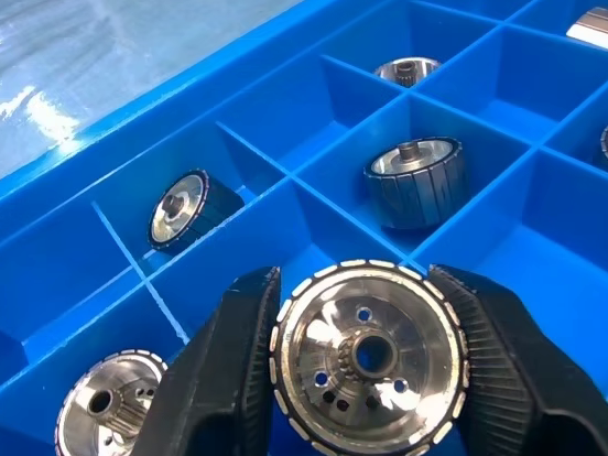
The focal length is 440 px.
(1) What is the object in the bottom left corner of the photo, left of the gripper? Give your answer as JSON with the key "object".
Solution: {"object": "round metal part with a toothed central hub"}
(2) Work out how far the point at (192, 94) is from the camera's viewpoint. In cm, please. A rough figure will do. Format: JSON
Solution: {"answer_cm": 16}
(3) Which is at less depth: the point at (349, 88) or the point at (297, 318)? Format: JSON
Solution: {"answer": "point at (297, 318)"}
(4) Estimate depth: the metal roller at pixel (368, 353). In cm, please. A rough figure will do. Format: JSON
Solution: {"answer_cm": 8}
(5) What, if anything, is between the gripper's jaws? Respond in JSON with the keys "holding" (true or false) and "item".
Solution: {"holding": true, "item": "round silver metal part with a hole in its centre"}
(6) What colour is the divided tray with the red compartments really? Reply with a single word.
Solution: Blue
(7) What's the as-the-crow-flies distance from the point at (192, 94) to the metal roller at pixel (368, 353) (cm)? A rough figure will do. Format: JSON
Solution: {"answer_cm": 12}
